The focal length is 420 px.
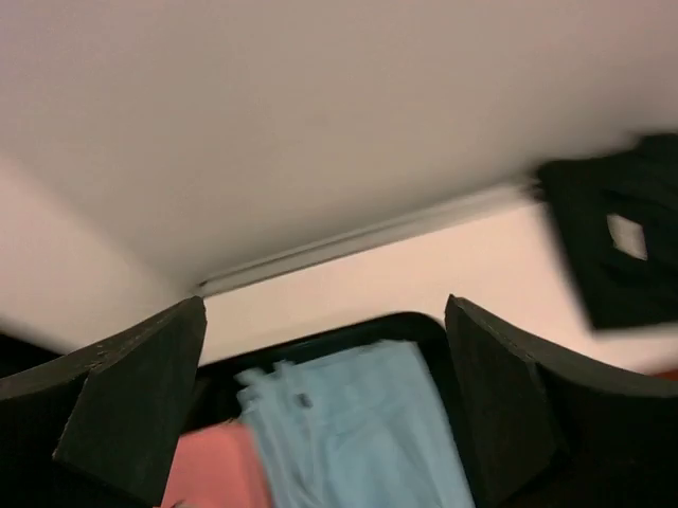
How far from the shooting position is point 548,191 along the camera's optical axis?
613 mm

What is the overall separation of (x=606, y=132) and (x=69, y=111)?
2.373 ft

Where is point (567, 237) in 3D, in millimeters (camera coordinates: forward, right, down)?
(570, 310, -23)

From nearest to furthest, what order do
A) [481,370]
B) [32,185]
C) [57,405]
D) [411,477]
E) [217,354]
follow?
[57,405] → [481,370] → [411,477] → [32,185] → [217,354]

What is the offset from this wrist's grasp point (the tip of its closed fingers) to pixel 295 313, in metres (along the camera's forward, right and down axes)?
(0.476, -0.065, 0.071)

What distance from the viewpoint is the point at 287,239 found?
706mm

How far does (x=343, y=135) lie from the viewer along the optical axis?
0.548 m

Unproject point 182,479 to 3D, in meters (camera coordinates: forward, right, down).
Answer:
(0.347, -0.135, 0.190)

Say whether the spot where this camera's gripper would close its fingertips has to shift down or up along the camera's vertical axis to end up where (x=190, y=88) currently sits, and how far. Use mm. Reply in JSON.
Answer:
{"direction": "up", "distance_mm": 203}

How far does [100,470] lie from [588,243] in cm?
60.2

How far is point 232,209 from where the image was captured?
2.047 feet

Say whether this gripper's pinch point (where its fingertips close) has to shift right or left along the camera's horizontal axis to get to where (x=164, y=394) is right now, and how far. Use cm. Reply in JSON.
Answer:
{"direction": "left", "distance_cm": 4.3}

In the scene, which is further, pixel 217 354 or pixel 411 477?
pixel 217 354

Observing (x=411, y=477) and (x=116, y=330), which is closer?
(x=411, y=477)

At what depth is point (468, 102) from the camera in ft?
1.762

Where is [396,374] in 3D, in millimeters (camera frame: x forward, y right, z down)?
(457, 59, 132)

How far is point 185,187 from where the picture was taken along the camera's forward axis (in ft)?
1.879

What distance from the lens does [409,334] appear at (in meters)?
0.471

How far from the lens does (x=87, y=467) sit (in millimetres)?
80

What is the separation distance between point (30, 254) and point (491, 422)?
1.809 feet

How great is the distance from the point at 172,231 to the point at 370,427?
1.381 ft

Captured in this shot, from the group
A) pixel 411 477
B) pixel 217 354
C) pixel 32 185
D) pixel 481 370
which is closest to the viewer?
pixel 481 370

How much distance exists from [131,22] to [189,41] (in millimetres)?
52

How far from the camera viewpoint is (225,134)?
0.515 metres

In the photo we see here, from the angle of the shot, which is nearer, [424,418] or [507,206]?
[424,418]

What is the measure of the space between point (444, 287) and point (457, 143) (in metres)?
0.207

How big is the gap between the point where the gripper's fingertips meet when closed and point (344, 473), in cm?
31.8
